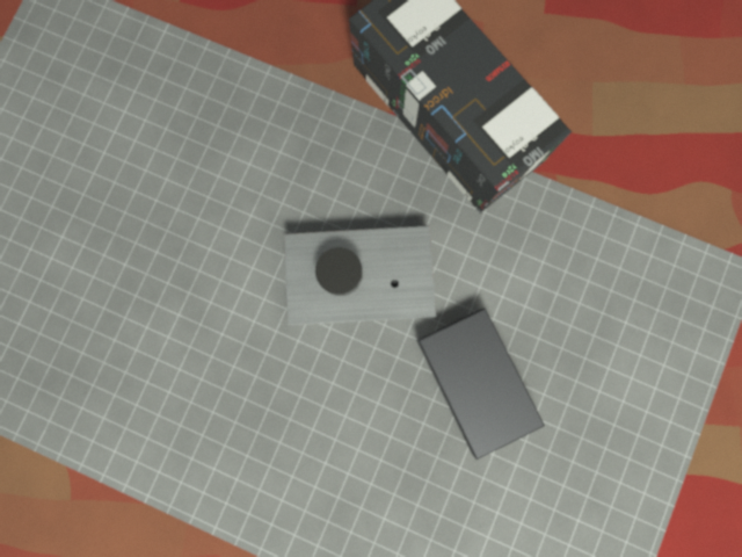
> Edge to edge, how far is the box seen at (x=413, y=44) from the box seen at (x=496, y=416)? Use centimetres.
5.1
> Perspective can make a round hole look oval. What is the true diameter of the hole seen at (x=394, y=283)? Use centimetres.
0.4
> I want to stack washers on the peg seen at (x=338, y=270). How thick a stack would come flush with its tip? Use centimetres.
1.1
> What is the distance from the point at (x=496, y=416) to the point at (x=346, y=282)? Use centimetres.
9.7
